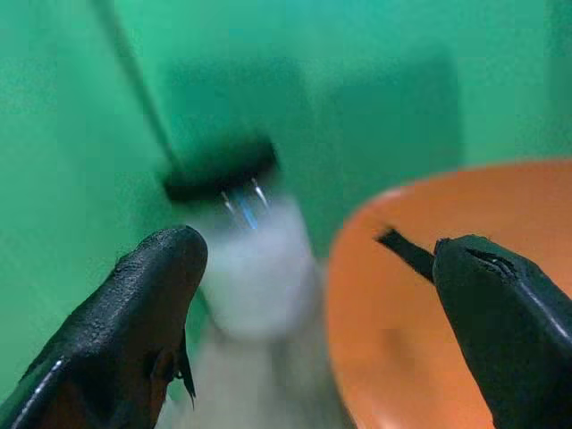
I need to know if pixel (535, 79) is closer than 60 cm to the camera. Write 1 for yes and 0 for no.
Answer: 1
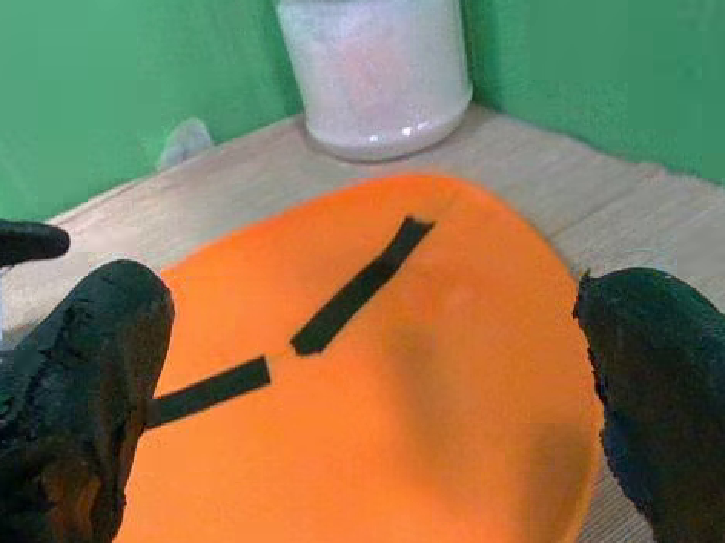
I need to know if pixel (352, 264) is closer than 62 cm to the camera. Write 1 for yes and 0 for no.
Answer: 1
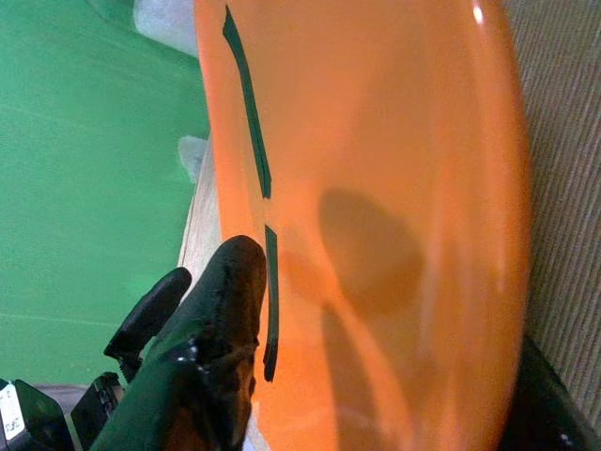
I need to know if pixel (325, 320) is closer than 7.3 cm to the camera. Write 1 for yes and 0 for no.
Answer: 0
